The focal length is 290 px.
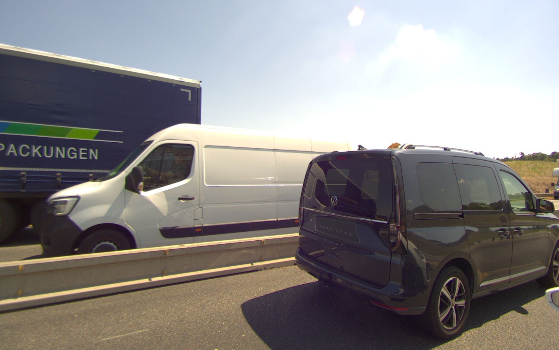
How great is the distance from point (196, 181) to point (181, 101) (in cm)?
379

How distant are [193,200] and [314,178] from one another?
3.36m

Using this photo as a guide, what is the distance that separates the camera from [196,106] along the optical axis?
7.87m

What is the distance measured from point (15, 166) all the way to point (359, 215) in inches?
285

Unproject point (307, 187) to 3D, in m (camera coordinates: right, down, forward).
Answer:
(0.18, 0.07, 2.04)

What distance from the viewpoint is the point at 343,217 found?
2.04 metres

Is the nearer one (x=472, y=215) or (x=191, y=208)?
(x=472, y=215)

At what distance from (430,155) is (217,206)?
3.52 metres

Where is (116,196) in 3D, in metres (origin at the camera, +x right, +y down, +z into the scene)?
(-2.70, 0.30, 4.68)

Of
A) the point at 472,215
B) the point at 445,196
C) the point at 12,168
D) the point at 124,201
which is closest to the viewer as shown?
the point at 445,196

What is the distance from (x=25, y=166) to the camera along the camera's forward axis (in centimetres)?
608

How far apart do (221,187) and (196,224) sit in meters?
0.74

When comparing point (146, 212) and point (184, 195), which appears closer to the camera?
point (146, 212)

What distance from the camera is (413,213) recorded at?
2536 mm

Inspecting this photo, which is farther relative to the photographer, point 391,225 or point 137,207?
point 137,207

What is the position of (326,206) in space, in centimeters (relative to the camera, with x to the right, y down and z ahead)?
(33, 20, 208)

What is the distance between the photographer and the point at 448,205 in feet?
9.40

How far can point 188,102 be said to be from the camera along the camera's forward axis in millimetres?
7734

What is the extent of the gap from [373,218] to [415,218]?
52 centimetres

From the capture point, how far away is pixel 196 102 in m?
7.89

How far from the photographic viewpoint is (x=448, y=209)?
112 inches

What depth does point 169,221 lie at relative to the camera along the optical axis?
4928mm

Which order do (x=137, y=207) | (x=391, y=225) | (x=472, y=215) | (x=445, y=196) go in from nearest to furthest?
(x=391, y=225)
(x=445, y=196)
(x=472, y=215)
(x=137, y=207)
